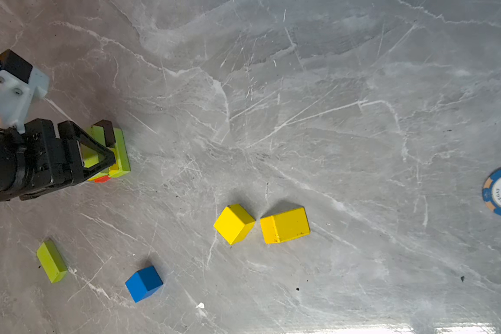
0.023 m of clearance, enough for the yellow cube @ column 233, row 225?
No
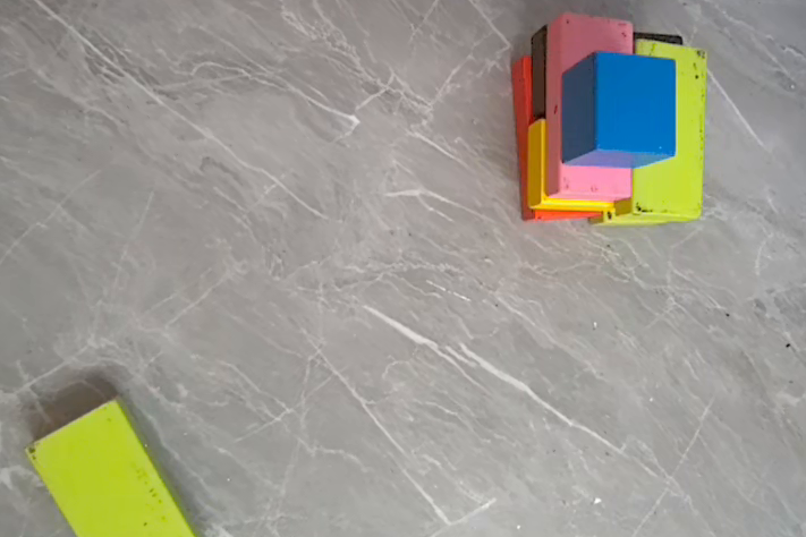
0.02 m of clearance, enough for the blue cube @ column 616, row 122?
No
